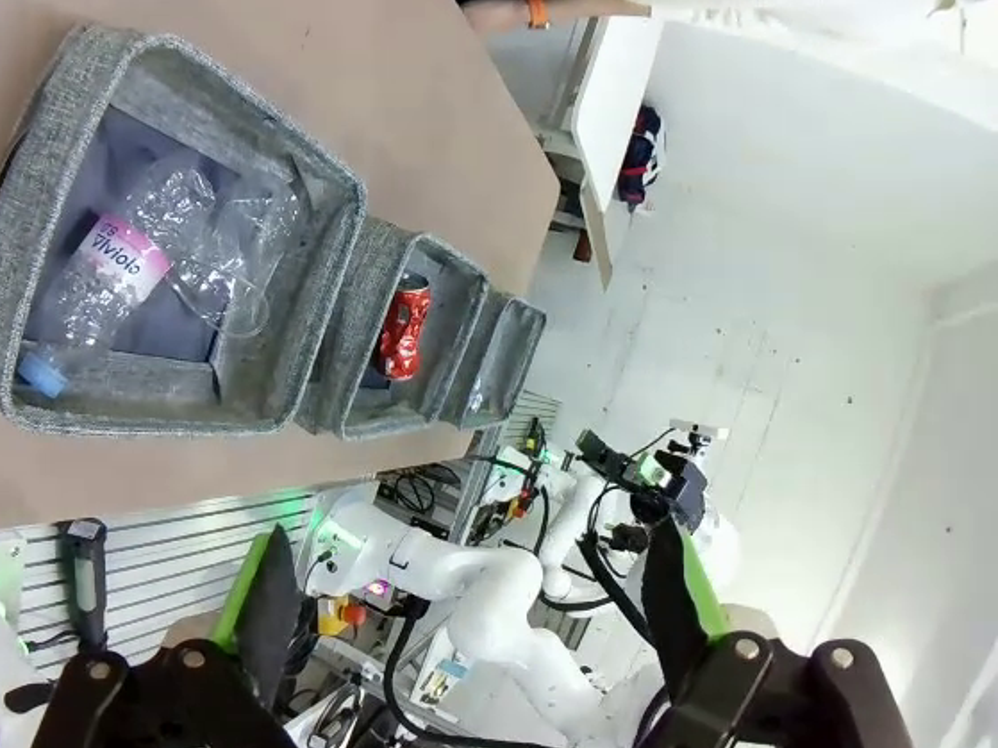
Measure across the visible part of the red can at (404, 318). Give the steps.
Real size ≈ 12.9 cm
Endpoints: (393, 379), (413, 274)
Apparent size = √((413 - 393)² + (379 - 274)²) = 107 px
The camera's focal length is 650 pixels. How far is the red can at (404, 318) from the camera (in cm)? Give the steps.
Distance = focal length · real size / apparent size = 650 · 12.9 / 107 = 78.4 cm
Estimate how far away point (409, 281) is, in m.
0.755
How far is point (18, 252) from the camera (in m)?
0.274
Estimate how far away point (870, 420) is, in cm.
320.7
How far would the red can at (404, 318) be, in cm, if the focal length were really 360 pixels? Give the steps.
Distance = focal length · real size / apparent size = 360 · 12.9 / 107 = 43.4 cm
